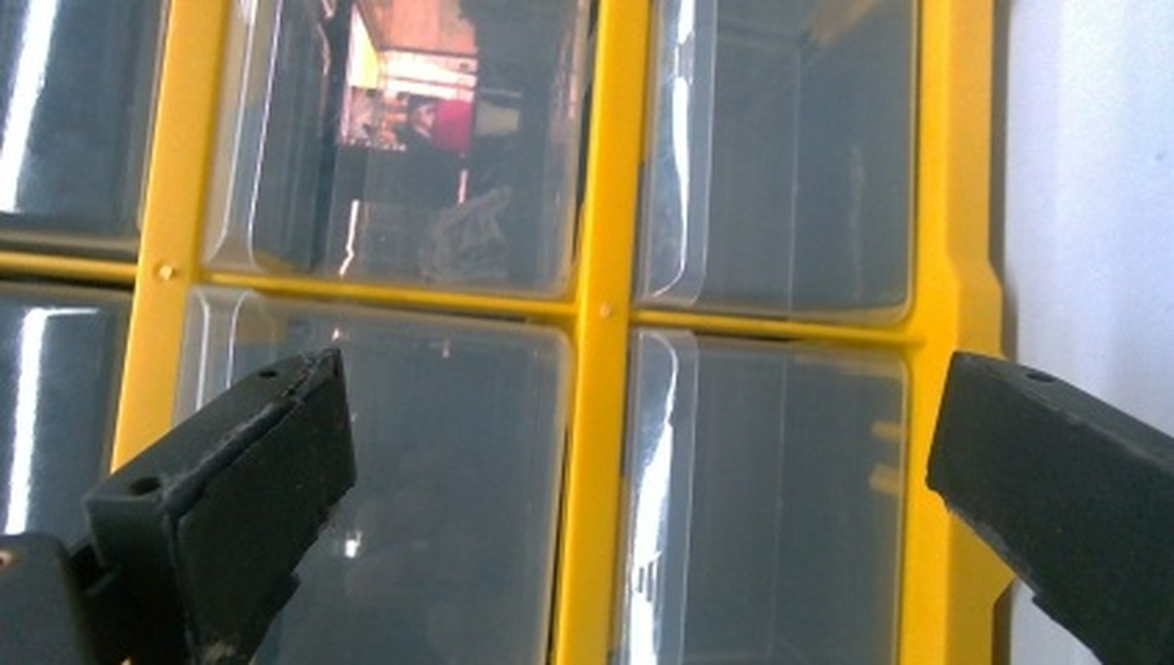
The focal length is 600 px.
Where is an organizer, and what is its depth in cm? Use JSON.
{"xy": [397, 153], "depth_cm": 14.6}
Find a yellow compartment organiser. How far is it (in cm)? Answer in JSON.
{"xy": [956, 577], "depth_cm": 15.3}
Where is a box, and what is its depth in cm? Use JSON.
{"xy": [765, 466], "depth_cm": 15.5}
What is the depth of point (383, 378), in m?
0.138
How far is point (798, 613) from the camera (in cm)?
15.5
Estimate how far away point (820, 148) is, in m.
0.166
